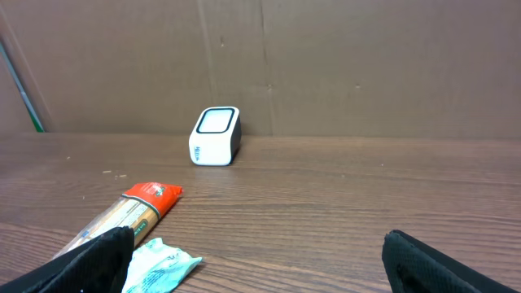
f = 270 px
**Question:** how far is the small orange packet at (143, 204) in front of gripper along the direction its pointing
[centimetres] Leave out the unit.
**Answer:** 24.4

**Question:** Suppose you drive the end effector forward by 20 cm. Would you still come up short of the teal packet at (161, 264)?
**Answer:** No.

**Question:** Compute the lateral displacement of the teal packet at (161, 264) from the center of the fingertips. [centimetres]
**Answer:** left: 10.8

**Question:** right shift needed to reach the small orange packet at (143, 204)?
**Answer:** No.

**Question:** In the image, to point at the teal packet at (161, 264), up or down for the end effector?
**Answer:** down

